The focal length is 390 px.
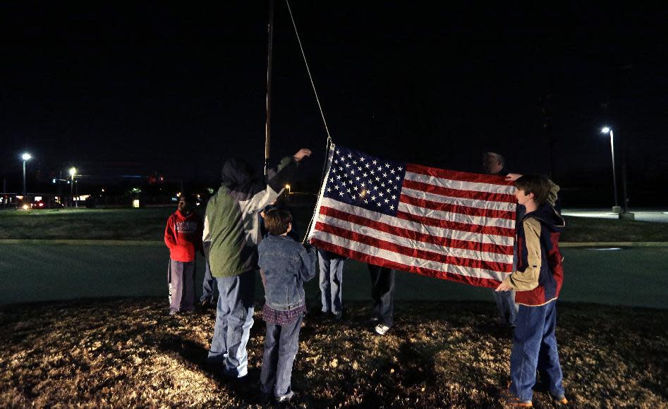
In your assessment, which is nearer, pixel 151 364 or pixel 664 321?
pixel 151 364

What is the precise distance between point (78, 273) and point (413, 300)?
702 centimetres

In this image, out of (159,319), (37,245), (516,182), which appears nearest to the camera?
(516,182)

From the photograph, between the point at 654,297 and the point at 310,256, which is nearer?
the point at 310,256

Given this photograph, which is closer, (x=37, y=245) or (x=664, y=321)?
(x=664, y=321)

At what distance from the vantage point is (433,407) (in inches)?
117

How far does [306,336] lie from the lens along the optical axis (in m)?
4.34

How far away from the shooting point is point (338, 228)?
411 cm

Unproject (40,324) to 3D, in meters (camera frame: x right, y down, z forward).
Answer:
(-3.49, 1.42, 4.63)

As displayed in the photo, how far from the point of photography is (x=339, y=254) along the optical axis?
4.16 m

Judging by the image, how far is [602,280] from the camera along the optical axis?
7629 mm

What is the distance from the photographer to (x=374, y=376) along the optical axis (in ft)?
11.4

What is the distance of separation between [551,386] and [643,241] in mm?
13429

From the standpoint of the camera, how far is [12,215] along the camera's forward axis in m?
24.2

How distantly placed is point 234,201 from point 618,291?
6.82 m

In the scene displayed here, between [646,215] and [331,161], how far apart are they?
29.6 meters

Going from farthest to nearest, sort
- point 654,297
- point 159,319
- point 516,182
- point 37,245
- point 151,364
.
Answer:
point 37,245 > point 654,297 > point 159,319 > point 151,364 > point 516,182

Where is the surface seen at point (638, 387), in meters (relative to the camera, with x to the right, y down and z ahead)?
(2.54, 1.53, 3.24)

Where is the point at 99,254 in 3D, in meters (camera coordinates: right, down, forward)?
(-6.81, 1.46, 11.28)

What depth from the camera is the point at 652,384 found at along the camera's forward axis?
329cm

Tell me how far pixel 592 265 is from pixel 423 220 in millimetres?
7491

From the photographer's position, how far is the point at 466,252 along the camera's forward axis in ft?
12.9

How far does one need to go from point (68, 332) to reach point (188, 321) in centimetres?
125
